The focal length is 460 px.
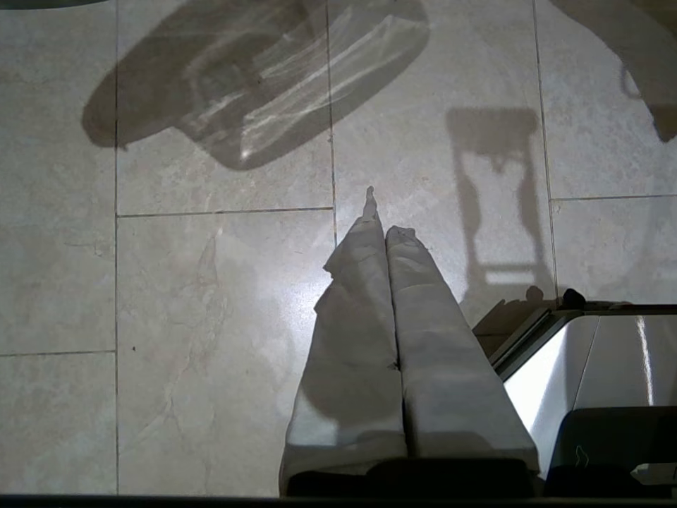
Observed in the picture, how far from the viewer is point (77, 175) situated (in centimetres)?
70.2

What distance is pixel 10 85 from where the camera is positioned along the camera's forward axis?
71.4 cm

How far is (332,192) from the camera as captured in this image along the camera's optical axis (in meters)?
0.703

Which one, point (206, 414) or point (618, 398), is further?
point (206, 414)

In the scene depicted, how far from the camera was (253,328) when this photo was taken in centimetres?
68.3

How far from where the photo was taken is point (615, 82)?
726 mm

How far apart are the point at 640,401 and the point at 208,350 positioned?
542 millimetres

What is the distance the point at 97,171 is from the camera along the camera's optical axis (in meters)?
0.703

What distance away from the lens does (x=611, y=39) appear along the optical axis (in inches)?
28.84

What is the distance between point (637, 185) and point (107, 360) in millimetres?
849

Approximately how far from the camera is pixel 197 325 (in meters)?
0.683

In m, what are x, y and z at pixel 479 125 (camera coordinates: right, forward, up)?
(0.220, 0.716, 0.199)

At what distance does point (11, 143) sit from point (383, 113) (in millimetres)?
573

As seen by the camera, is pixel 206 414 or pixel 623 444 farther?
pixel 206 414

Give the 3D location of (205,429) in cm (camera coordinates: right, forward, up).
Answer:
(-19.4, 66.9, -25.6)

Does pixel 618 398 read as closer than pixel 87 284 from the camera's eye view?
Yes

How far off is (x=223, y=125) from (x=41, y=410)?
50.1 centimetres

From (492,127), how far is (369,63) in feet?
0.713

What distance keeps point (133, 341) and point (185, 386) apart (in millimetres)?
103

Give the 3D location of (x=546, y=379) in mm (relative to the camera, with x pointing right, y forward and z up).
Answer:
(201, 439, -121)

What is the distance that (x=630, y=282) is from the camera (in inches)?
27.36
